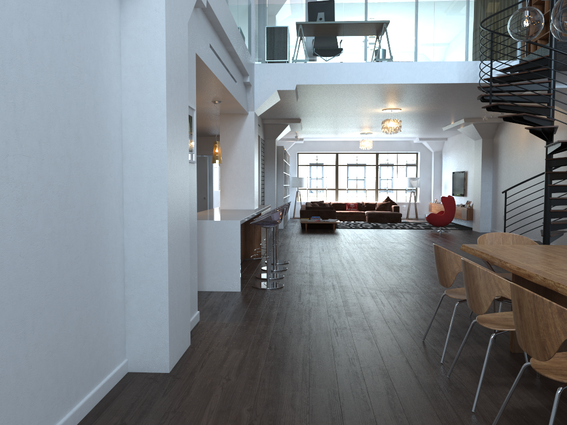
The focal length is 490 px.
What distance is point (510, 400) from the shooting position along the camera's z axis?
2.94 metres

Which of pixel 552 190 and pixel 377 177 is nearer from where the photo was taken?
pixel 552 190

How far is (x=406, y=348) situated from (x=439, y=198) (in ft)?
51.0

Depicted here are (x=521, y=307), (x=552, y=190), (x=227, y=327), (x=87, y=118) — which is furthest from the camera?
(x=552, y=190)

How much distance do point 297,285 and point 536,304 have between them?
4303mm

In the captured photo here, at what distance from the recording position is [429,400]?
294cm

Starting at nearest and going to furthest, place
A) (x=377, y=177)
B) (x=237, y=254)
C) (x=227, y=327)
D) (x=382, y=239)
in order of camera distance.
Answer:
(x=227, y=327) → (x=237, y=254) → (x=382, y=239) → (x=377, y=177)

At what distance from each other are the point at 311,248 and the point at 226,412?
7195 millimetres

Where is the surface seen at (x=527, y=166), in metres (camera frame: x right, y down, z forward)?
(5.56, -1.05, 11.19)

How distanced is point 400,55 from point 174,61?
575 cm

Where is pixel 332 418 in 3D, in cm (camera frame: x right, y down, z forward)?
(27, 114, 271)

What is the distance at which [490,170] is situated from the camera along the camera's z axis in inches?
524

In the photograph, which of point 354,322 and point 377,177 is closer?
point 354,322

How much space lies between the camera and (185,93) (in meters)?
3.76

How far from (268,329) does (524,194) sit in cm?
913

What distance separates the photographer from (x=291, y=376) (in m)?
3.31

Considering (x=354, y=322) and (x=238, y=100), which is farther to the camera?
(x=238, y=100)

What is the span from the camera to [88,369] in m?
2.79

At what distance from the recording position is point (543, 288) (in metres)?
3.74

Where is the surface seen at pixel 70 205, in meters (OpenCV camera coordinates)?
(-1.12, -0.04, 2.57)

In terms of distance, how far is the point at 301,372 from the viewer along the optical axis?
11.1 ft

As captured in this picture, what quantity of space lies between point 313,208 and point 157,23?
11.5 meters

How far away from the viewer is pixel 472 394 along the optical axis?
9.93 feet
